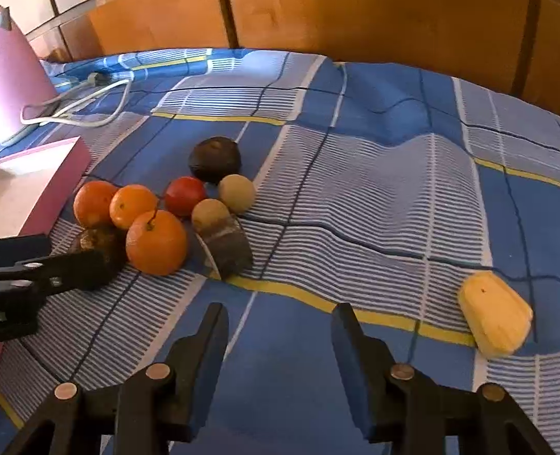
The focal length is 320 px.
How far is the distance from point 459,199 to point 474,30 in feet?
0.815

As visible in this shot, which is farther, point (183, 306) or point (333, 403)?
point (183, 306)

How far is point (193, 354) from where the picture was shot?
0.282 feet

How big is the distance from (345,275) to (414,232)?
54 millimetres

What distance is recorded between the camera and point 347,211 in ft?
0.675

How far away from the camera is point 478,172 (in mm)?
214

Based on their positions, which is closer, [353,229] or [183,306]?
[183,306]

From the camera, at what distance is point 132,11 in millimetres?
379

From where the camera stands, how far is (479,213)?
0.603 ft

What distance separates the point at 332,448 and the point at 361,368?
7.0 cm

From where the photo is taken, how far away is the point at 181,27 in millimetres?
389

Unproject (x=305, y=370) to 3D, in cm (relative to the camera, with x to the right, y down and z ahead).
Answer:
(1.2, 7.0, 14.5)

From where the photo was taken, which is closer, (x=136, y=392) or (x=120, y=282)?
(x=136, y=392)

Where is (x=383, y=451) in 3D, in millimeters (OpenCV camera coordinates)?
(47, 102, 112)

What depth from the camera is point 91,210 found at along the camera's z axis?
201 mm

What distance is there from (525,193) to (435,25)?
0.742ft

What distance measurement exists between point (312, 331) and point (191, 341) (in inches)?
3.20

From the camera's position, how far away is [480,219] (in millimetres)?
181

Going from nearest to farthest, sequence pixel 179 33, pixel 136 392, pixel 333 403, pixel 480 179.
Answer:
pixel 136 392
pixel 333 403
pixel 480 179
pixel 179 33

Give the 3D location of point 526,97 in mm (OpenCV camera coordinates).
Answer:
(321, -169, 293)

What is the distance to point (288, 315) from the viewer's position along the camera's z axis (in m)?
0.165

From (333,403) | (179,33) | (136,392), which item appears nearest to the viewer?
(136,392)

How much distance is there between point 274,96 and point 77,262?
242 mm
